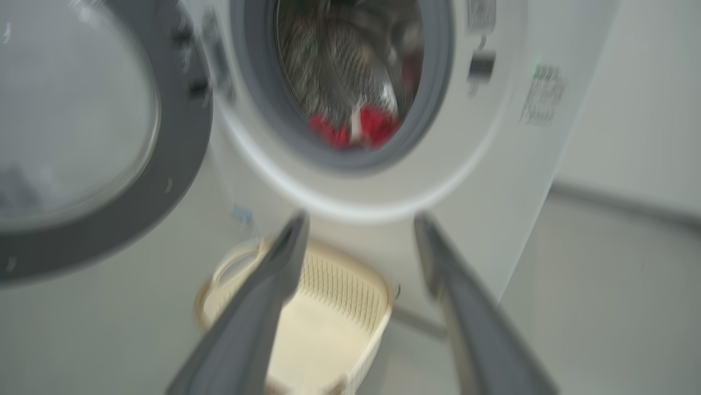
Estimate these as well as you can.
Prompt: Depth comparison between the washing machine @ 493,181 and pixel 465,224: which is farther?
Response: pixel 465,224

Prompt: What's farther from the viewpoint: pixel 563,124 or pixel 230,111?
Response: pixel 230,111

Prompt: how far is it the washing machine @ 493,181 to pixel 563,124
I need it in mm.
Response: 79

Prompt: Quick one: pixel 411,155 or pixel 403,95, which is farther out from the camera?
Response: pixel 403,95

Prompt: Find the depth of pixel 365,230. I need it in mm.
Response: 414

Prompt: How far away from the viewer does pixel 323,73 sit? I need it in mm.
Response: 653

